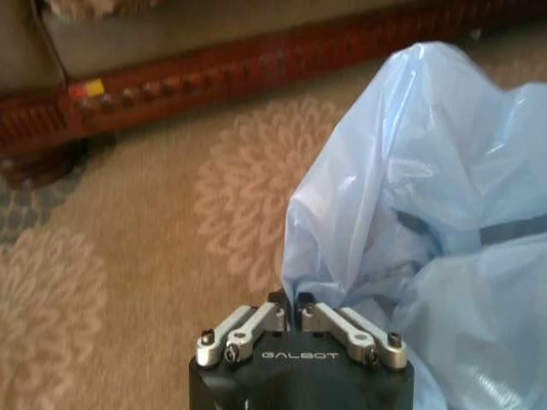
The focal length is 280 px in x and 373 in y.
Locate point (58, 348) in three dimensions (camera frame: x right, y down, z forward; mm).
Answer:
(-334, 160, 418)

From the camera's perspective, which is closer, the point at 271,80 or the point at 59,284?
the point at 59,284

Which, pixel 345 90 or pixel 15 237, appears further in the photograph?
pixel 345 90

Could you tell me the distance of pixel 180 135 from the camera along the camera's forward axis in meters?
0.662

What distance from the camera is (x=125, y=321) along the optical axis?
1.434 feet

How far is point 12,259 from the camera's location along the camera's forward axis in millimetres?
505

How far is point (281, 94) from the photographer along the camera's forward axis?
0.724 meters

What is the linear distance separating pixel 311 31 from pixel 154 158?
0.406 meters

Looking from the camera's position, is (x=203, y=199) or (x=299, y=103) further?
(x=299, y=103)

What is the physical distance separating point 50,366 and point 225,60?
48.6cm

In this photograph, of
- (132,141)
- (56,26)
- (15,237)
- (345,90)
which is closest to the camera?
(56,26)

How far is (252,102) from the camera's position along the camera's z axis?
709mm

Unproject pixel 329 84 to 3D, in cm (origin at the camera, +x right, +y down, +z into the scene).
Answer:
(13.7, -24.7, 74.2)

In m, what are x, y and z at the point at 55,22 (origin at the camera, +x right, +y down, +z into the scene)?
(-0.370, -0.231, 0.459)

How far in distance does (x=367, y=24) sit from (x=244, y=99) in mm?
317

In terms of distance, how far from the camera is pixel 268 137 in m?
0.642

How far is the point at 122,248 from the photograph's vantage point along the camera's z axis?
50.7 cm

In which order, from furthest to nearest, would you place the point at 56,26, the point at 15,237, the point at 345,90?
the point at 345,90 → the point at 15,237 → the point at 56,26

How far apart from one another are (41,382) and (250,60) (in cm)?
53.5

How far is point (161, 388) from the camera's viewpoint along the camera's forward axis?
386mm

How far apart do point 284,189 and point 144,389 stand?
346 millimetres

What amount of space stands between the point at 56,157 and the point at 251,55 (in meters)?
0.451

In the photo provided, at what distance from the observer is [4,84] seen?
0.473 meters
